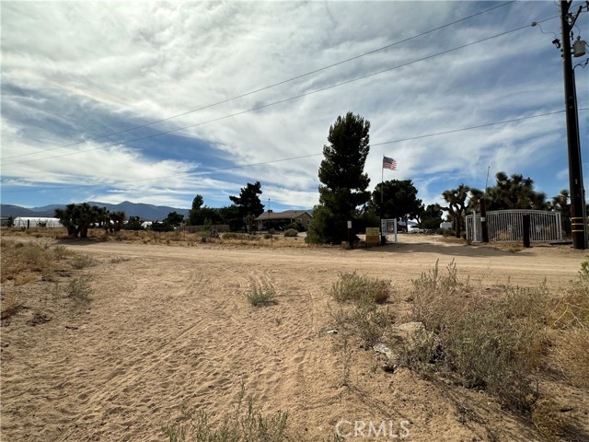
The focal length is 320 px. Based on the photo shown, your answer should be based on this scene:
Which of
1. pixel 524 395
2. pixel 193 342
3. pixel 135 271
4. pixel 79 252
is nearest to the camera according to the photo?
pixel 524 395

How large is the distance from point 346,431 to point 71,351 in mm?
4430

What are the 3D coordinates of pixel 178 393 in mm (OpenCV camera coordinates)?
(-1363, 2020, 3730)

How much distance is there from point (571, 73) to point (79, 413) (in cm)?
2299

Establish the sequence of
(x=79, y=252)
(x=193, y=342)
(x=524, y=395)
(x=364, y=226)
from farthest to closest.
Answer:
(x=364, y=226), (x=79, y=252), (x=193, y=342), (x=524, y=395)

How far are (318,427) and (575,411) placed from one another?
8.03 feet

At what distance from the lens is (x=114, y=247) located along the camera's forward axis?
23781mm

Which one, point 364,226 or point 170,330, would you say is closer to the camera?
point 170,330

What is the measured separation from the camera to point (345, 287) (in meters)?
7.03

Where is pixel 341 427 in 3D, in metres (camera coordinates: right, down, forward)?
(0.44, 1.92, 2.96)

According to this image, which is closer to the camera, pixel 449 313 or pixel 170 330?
pixel 449 313

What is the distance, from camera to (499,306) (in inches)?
201

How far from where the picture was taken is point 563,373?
361 cm

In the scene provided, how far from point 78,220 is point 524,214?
39.0 m

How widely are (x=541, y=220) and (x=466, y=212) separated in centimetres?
1279

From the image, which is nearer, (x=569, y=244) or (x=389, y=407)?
(x=389, y=407)

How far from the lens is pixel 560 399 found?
321cm

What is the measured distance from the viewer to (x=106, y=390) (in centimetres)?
386

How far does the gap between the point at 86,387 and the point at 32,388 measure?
0.65 m

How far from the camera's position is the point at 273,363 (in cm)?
437

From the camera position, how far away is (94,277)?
33.7 ft

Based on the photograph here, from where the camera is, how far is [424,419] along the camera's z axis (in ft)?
9.78

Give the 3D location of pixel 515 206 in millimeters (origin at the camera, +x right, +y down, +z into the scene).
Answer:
(22550, -1453, 32469)
